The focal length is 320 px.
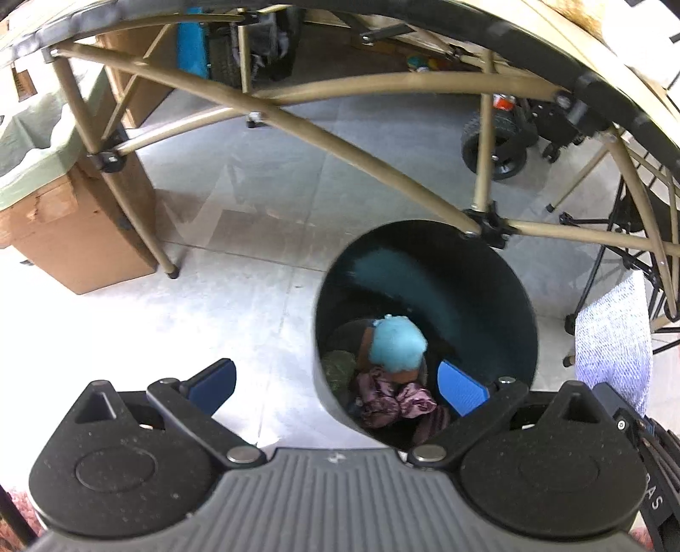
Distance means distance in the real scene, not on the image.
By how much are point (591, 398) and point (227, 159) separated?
2.454ft

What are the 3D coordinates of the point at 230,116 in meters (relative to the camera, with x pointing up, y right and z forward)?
(0.127, -0.082, 0.207)

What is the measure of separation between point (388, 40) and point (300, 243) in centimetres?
48.5

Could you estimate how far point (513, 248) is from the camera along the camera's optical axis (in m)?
0.653

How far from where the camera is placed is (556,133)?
0.688 m

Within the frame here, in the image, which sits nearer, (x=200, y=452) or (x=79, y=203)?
(x=200, y=452)

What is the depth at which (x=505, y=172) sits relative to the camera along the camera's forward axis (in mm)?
681

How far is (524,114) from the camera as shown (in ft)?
1.879

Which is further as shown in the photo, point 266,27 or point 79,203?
point 266,27

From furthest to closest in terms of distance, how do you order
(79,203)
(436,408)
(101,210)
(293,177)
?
1. (293,177)
2. (436,408)
3. (101,210)
4. (79,203)

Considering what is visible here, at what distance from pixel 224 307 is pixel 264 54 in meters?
0.548

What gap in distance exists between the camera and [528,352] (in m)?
0.270

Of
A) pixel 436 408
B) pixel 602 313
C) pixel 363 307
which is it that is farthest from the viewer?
pixel 363 307

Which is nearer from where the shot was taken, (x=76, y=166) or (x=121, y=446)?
(x=121, y=446)

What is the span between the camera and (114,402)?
0.226 ft

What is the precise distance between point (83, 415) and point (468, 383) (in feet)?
0.423

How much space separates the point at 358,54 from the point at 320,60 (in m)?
0.162

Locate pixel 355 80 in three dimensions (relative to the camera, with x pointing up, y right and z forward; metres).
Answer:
(0.129, 0.011, 0.171)

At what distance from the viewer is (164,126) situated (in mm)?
229

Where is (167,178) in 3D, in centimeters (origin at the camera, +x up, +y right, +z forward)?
(23.9, -39.1, 62.3)

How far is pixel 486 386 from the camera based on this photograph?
95mm

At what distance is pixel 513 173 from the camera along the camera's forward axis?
67.8cm

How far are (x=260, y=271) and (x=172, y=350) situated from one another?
0.703 feet
